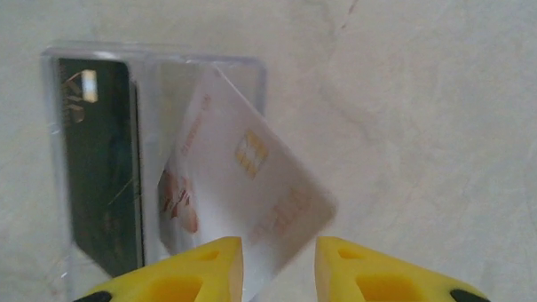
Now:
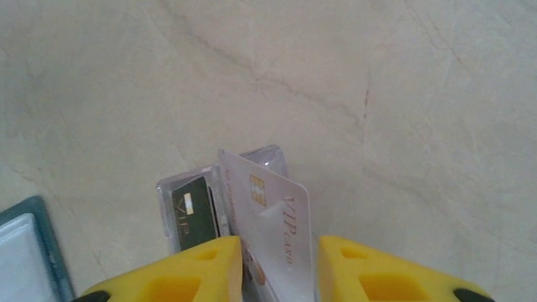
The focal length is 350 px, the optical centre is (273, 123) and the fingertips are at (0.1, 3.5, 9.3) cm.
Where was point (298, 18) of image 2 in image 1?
out of view
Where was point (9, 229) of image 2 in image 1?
out of view
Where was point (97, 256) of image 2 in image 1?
out of view
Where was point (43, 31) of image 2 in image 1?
out of view
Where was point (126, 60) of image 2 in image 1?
out of view
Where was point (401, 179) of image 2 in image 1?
[354, 111]
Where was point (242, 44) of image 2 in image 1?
out of view
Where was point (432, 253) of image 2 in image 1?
[354, 188]
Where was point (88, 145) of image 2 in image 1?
out of view
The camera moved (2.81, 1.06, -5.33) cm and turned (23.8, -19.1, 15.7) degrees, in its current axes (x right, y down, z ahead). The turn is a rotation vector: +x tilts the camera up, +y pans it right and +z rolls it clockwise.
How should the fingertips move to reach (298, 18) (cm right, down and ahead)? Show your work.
Same point in image 1: out of view, so can't triangulate
Estimated depth ~ 22.5 cm
Right of the camera = (x - centre x) * depth / focal length = (298 - 273) * 22.5 / 350 = 1.6 cm
Down from the camera = (y - centre y) * depth / focal length = (18 - 123) * 22.5 / 350 = -6.8 cm
Offset = (right, down, depth) - fingertips = (1.6, -6.8, 22.5) - (0.1, 3.5, 9.3) = (1.5, -10.3, 13.2) cm
Would closing now pinch that exact spot? no
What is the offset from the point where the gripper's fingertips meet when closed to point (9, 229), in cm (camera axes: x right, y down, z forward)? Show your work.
Same point in image 1: out of view, so can't triangulate
Estimated depth ~ 22.0 cm
Right of the camera ~ -16.8 cm
Down from the camera ~ 6.7 cm
Offset = (right, down, depth) - fingertips = (-16.8, 6.7, 22.0) - (0.1, 3.5, 9.3) = (-16.9, 3.2, 12.7) cm
Would closing now pinch that exact spot? no
